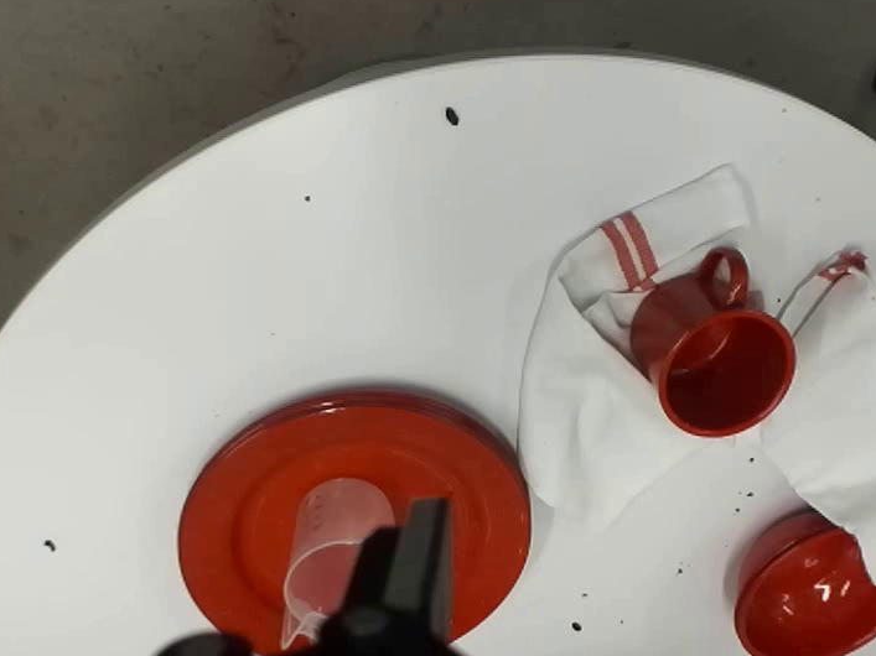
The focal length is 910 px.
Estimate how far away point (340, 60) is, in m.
1.18
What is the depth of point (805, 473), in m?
0.75
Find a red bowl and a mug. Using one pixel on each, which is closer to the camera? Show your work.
Red bowl: pixel (813, 609), depth ≈ 84.5 cm
Mug: pixel (714, 349), depth ≈ 67.4 cm
Depths: 67.4 < 84.5
Answer: mug
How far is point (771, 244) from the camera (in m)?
0.64
